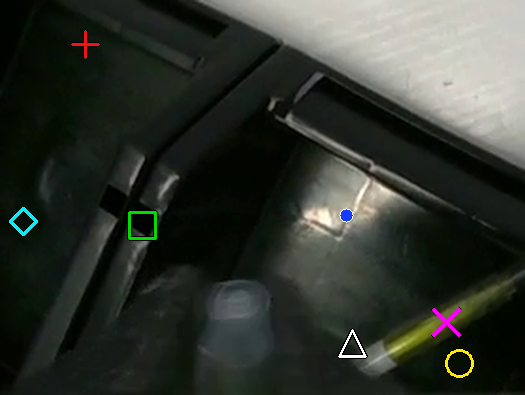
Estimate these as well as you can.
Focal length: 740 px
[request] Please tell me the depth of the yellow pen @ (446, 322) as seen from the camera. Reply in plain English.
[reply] Approximately 0.236 m.
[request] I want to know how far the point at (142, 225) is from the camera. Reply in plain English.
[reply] Looks like 0.192 m.
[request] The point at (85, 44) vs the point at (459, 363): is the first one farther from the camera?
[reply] yes
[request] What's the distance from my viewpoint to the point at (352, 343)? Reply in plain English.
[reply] About 0.253 m from the camera.
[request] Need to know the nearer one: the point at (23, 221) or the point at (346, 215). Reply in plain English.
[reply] Closer: the point at (346, 215)
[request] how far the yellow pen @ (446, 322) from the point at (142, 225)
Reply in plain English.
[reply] I get 0.106 m.
